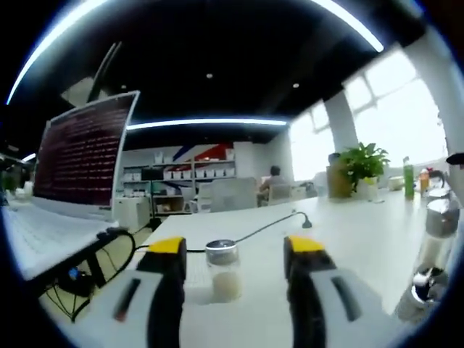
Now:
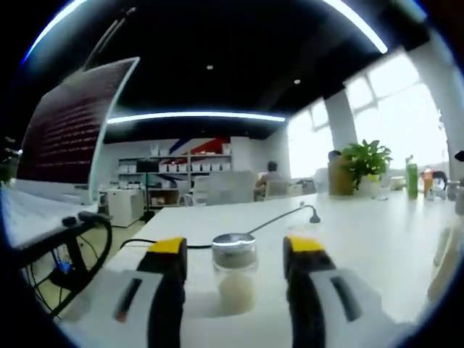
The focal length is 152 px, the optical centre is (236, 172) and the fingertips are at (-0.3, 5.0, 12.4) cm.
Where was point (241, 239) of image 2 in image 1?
[226, 245]
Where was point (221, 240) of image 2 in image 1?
[213, 245]
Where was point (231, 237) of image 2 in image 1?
[220, 243]
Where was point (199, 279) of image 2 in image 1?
[197, 278]
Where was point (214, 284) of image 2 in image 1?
[211, 281]
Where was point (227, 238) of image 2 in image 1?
[217, 243]
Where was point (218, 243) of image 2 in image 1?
[210, 248]
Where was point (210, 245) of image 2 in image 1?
[205, 249]
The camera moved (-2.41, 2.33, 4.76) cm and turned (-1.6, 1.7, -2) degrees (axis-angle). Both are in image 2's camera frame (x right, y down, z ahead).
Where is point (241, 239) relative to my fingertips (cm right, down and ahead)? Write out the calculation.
Match in image 1: (226, 245)
Lens distortion: too large to triangulate
Depth by eye ~ 13.7 cm
Right of the camera ~ 0.5 cm
Down from the camera ~ 6.6 cm
Offset = (right, down, depth) - fingertips = (0.5, 6.6, 13.7) - (-0.3, 5.0, 12.4) = (0.8, 1.6, 1.3) cm
Between the fingers? maybe
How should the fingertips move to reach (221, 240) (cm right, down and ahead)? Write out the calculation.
Match in image 1: (213, 245)
Lens distortion: too large to triangulate
Depth by eye ~ 13.7 cm
Right of the camera ~ -1.5 cm
Down from the camera ~ 6.7 cm
Offset = (right, down, depth) - fingertips = (-1.5, 6.7, 13.7) - (-0.3, 5.0, 12.4) = (-1.2, 1.7, 1.3) cm
Between the fingers? maybe
